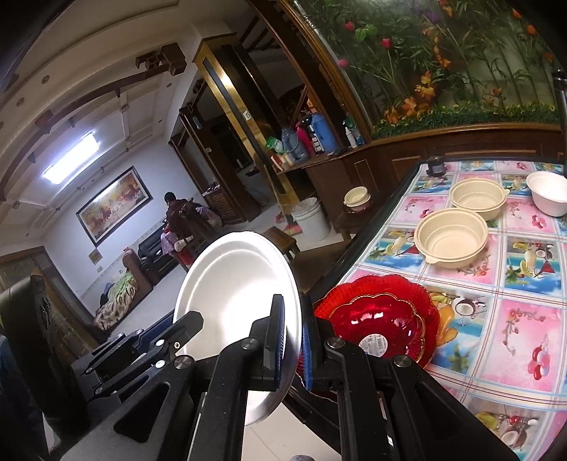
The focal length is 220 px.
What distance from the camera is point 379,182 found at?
61.02 inches

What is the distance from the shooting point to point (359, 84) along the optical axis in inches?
46.75

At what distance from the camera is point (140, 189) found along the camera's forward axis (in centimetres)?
400.5

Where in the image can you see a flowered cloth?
[525, 319]

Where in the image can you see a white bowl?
(548, 192)

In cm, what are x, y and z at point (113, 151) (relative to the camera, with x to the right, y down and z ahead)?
(-367.7, -193.1, 315.2)

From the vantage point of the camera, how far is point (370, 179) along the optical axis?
60.99 inches

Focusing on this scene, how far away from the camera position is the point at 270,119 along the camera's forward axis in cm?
203.9

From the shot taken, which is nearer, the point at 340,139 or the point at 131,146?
the point at 340,139

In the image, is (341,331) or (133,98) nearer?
(341,331)

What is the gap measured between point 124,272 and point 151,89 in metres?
3.645

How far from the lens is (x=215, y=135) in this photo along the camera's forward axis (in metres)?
3.834

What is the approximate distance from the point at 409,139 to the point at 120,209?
206.94 inches

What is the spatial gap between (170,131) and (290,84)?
2769 millimetres

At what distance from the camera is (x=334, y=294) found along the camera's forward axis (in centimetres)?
34.4

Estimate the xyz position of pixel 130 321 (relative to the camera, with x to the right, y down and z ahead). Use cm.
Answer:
(-286.5, 139.6, 299.8)

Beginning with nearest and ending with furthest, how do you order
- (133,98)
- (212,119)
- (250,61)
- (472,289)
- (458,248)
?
1. (472,289)
2. (458,248)
3. (250,61)
4. (133,98)
5. (212,119)

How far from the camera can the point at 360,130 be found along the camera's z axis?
1.376 meters

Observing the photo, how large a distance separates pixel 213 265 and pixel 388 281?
252 mm
